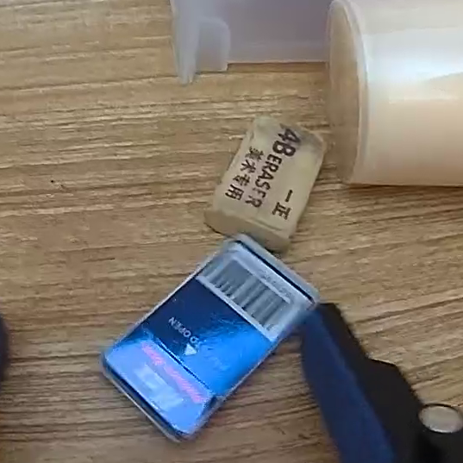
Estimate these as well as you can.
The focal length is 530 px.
Input: If the cream jar and the beige eraser swapped places, which way would the cream jar have to move across the image, left or right?
Output: left
Input: Which of the cream jar or the beige eraser could be slid left, as the camera sees it, without getting any closer to the other?
Output: the beige eraser
